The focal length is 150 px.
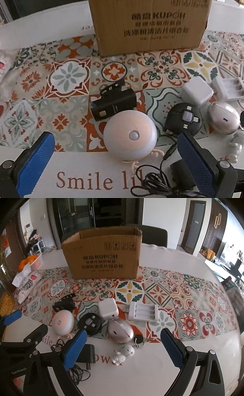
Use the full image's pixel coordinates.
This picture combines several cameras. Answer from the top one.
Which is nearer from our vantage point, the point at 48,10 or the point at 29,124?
the point at 29,124

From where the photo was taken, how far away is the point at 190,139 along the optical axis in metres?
0.095

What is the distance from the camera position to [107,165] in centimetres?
19.2

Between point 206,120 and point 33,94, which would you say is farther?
point 33,94

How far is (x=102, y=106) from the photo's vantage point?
0.213 metres

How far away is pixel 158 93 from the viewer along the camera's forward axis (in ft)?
0.822

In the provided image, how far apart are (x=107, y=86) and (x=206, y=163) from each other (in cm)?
19.7

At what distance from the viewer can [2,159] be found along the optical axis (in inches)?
7.49

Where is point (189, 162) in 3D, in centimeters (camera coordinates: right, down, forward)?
(4.6, 4.4, 8.9)

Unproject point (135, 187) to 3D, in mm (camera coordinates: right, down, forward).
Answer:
(18, 114, 172)

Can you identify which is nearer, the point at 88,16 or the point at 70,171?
the point at 70,171

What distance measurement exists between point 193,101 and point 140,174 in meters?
0.132

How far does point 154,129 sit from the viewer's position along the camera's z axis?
7.44 inches

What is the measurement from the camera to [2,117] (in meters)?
0.237

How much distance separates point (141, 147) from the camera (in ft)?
0.578

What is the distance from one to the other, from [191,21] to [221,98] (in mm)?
155
